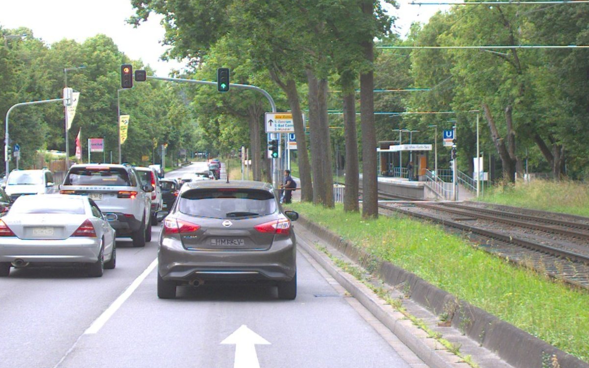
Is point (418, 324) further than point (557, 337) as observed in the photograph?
Yes

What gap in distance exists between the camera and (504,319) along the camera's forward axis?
14.9m

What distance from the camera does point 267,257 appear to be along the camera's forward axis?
66.2 feet

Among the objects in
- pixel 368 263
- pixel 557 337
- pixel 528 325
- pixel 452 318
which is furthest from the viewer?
pixel 368 263

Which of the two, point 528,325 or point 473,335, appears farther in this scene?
point 473,335

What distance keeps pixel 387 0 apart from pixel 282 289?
1890cm

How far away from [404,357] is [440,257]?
8.41 meters

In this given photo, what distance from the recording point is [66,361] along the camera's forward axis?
14.3 metres

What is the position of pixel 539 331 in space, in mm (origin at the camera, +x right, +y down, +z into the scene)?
(1975, 1179, 13524)

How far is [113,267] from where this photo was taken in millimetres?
25831

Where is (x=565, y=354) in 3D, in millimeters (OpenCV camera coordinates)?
(1865, 1169, 11580)

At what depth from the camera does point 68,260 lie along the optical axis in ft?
83.3

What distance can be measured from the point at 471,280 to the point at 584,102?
4798 centimetres

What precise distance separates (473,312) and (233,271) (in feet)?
19.2

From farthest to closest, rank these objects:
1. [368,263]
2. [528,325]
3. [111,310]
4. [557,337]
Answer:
[368,263]
[111,310]
[528,325]
[557,337]

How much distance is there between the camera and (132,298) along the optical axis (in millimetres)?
21691

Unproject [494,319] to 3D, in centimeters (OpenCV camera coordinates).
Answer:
(173, 117, 1458)

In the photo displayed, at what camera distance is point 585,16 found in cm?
6383

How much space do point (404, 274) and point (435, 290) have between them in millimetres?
3192

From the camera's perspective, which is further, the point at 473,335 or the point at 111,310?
the point at 111,310

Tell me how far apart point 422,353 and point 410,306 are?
2.85m

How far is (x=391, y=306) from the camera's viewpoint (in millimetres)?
19036

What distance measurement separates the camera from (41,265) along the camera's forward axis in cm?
2551
